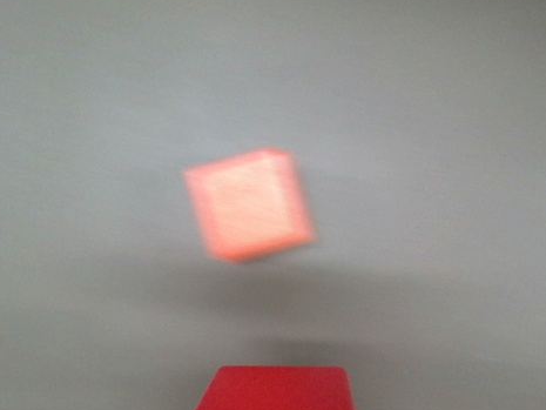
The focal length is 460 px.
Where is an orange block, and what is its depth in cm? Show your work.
Pixel: (251, 215)
Opposite edges: (236, 156), (263, 254)
Apparent size = √((263 - 236)² + (254 - 156)²) = 102 px
Real size ≈ 5.0 cm
Depth = focal length × real size / apparent size = 460 × 5.0 / 102 = 22.5 cm
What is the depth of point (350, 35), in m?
0.275
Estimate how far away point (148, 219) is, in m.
0.279
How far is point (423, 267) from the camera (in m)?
0.296
